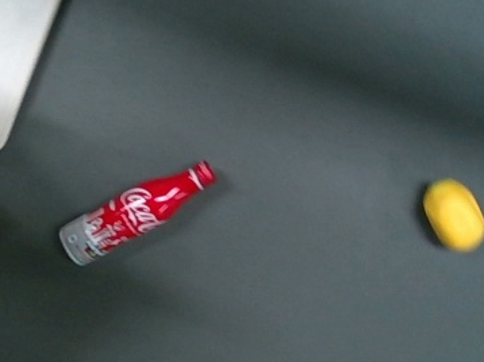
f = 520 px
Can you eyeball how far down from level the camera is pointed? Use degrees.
88
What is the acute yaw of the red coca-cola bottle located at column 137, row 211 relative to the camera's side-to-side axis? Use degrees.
28
